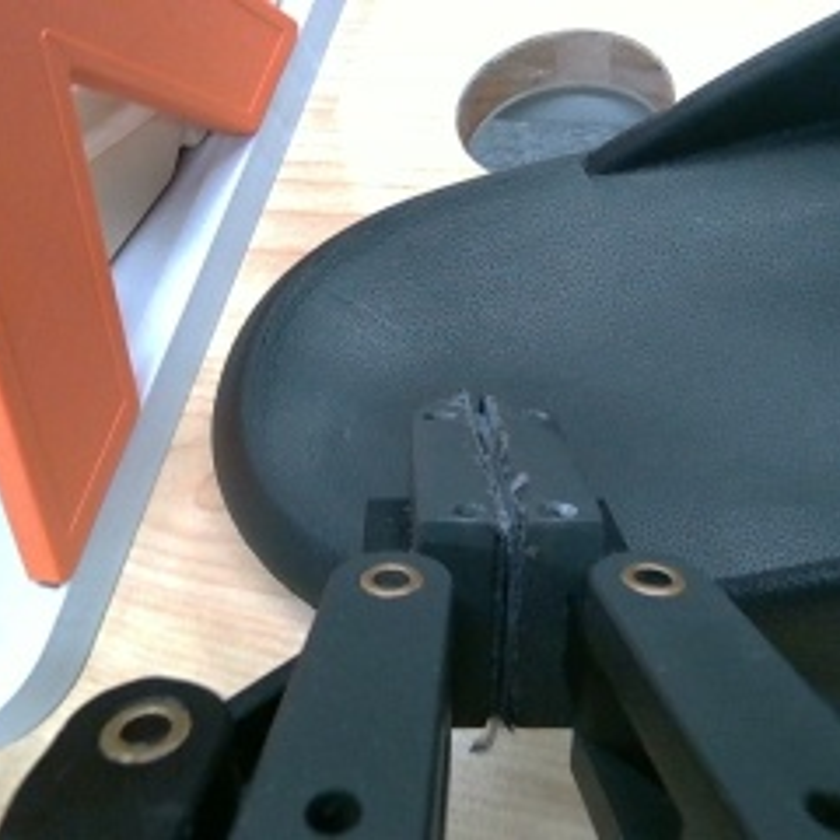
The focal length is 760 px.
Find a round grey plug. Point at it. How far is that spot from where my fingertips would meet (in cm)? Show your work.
Where the fingertips would meet: pixel (475, 463), depth ≈ 11.2 cm
Round grey plug: pixel (565, 85), depth ≈ 19.5 cm
Forward = object depth - fingertip depth = 19.5 - 11.2 = 8.3 cm
Right of the fingertips ≈ 3.0 cm
Down from the fingertips ≈ -9.2 cm
Total distance = √(forward² + right² + down²) = √(8.3² + 3.0² + (-9.2)²) = 12.7 cm
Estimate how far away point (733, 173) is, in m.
0.142
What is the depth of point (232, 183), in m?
0.173
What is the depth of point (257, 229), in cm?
18.1
